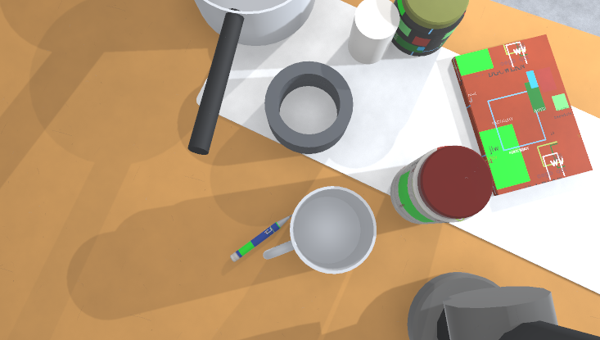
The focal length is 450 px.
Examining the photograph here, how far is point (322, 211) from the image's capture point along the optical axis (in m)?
0.575

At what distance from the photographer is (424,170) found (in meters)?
0.440

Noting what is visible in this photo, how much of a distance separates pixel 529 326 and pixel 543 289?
0.073 metres

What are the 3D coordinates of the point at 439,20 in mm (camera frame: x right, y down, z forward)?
(161, -171, 512)

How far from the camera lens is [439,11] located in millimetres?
514

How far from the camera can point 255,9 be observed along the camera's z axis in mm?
610

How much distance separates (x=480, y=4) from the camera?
2.024ft

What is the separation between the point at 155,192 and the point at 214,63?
19.2cm

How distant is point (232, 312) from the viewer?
1.846 feet

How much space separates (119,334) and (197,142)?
10.80 inches

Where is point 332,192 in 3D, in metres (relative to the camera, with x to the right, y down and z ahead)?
(0.038, 0.027, 0.520)

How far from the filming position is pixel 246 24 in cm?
54.2

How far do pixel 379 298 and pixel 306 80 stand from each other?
0.291m

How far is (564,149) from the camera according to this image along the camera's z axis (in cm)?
57.5

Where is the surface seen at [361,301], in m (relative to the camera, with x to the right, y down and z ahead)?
(0.077, 0.165, 0.564)

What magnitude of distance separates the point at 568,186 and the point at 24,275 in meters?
0.701

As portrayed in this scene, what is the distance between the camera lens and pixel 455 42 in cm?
61.0

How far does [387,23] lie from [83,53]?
1.309 ft
